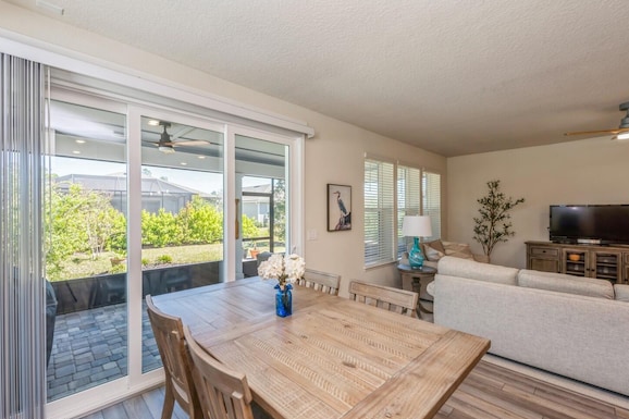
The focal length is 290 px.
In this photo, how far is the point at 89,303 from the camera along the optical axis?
2030mm

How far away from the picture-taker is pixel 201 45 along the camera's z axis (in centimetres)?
206

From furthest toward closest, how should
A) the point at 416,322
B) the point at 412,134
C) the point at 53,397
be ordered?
the point at 412,134
the point at 53,397
the point at 416,322

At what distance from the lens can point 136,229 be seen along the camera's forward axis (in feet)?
6.88

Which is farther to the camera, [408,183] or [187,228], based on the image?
[408,183]

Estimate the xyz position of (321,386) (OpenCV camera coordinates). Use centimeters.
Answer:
(2, 61, 98)

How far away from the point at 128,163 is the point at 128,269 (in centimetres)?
78

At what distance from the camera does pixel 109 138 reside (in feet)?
6.84

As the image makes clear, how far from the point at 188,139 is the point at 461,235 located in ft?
18.7

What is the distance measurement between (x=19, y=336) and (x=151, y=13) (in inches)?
79.2

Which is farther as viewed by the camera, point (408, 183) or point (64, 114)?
point (408, 183)

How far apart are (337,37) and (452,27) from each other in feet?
2.39

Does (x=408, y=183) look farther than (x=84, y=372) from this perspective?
Yes

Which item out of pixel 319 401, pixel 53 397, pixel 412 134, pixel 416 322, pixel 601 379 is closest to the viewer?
pixel 319 401

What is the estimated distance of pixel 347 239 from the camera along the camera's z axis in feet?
12.6

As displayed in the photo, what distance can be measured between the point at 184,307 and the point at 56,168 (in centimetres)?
127

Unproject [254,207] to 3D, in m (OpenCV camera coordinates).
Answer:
(-0.63, -0.02, 2.94)

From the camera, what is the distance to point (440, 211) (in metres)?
6.01

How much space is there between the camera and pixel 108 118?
2068mm

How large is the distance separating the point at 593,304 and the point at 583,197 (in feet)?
12.7

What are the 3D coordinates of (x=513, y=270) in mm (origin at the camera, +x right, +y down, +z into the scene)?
(1729, 536, 2547)

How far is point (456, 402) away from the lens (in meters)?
2.05

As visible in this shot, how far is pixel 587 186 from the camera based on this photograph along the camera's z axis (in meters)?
4.90
